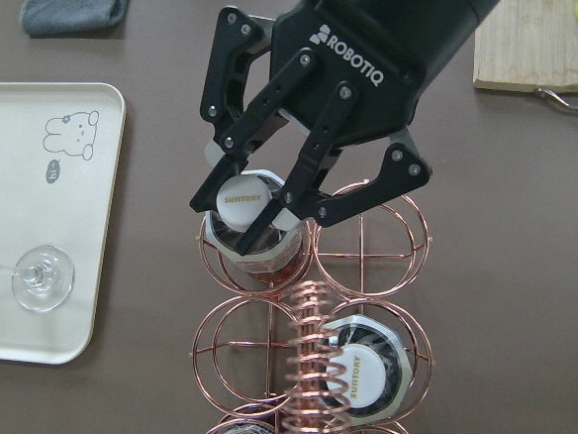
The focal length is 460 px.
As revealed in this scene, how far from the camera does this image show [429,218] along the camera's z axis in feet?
1.515

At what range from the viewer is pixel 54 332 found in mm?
469

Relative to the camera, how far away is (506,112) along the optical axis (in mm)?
478

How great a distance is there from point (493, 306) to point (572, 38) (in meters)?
0.283

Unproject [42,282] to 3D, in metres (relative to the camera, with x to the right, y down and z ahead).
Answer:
(-0.259, 0.069, 0.477)

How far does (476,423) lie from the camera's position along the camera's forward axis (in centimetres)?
41.7

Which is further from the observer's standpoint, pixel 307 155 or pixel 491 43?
pixel 491 43

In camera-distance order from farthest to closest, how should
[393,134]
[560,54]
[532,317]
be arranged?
[560,54] → [532,317] → [393,134]

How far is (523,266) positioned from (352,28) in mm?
344

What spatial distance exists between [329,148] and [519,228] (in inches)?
12.65

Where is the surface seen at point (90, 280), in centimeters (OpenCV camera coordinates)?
(-20.8, 6.7, 47.8)

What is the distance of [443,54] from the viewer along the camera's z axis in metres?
0.190

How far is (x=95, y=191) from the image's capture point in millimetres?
500

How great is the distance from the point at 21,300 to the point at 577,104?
1.991 ft

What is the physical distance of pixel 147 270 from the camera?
47.7 cm

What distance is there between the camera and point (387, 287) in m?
0.451

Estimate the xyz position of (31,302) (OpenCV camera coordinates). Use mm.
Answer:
(-270, 90, 475)

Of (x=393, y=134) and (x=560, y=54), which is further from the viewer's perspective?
(x=560, y=54)

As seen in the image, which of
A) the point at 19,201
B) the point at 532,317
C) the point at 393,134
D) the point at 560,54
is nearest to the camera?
the point at 393,134

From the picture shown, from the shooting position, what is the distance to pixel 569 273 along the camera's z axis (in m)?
0.438

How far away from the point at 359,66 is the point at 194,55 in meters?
0.382

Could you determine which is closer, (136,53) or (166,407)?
(166,407)

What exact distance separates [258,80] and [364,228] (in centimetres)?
20.2
